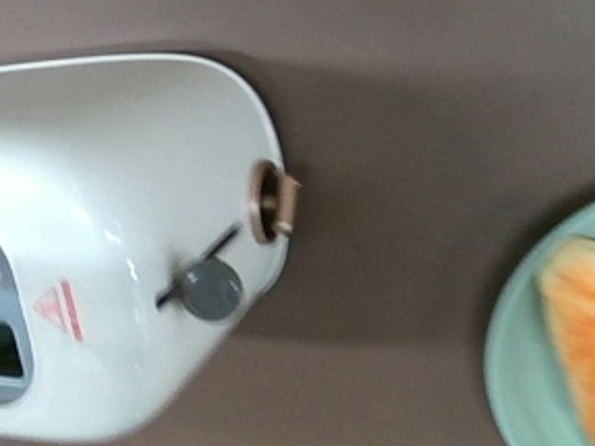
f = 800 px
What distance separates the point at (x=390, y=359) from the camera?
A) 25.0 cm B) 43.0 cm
B) 43.0 cm
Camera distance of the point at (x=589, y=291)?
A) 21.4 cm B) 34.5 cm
B) 34.5 cm
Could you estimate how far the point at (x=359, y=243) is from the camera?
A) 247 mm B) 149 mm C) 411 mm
C) 411 mm
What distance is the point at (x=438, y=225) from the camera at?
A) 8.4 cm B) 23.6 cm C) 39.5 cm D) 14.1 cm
C) 39.5 cm
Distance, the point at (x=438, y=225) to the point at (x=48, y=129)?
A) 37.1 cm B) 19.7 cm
B) 19.7 cm
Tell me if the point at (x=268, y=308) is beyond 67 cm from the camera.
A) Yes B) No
B) No
